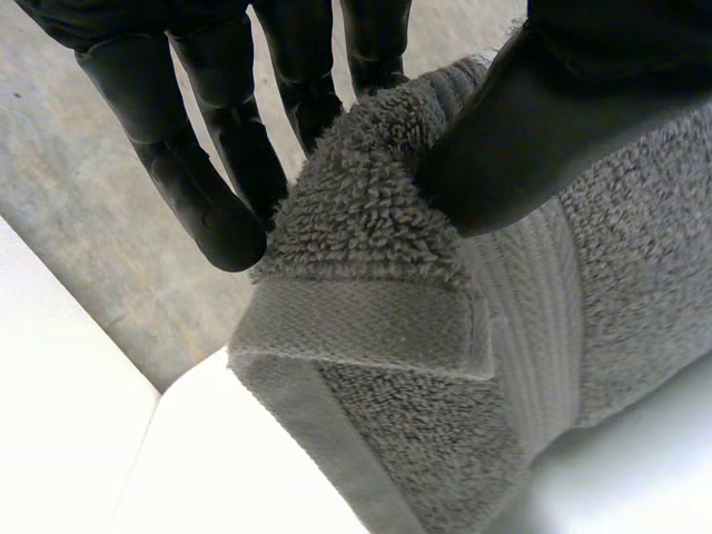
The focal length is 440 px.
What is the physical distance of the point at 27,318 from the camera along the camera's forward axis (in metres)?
0.536

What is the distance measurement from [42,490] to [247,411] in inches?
7.63

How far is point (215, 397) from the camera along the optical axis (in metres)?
0.562

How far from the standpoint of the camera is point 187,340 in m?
0.730

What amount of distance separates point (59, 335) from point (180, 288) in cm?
18.2

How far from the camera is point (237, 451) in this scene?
41.8cm

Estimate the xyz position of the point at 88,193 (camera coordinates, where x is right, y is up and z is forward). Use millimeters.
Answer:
(-401, 116, 648)

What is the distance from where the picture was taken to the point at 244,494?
0.355 meters

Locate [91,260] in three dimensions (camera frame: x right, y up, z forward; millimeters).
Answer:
(-409, 15, 669)

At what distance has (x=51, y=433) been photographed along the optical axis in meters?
0.455

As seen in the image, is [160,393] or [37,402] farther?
[160,393]

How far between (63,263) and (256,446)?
46.9 centimetres

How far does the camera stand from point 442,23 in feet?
2.352

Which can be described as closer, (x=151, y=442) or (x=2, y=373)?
(x=2, y=373)

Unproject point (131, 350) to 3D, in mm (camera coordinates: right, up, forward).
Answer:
(-368, -131, 710)

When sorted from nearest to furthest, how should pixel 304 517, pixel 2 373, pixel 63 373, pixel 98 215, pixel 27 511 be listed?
pixel 304 517 → pixel 27 511 → pixel 2 373 → pixel 63 373 → pixel 98 215

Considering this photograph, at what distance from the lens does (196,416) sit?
0.546 m

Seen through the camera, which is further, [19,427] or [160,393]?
[160,393]

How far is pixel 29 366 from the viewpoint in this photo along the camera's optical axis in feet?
1.597

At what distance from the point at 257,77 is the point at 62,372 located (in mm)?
490

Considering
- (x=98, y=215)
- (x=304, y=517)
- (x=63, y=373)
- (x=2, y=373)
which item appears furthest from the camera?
(x=98, y=215)

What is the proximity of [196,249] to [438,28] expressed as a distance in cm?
53.9

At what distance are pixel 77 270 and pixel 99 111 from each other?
241mm
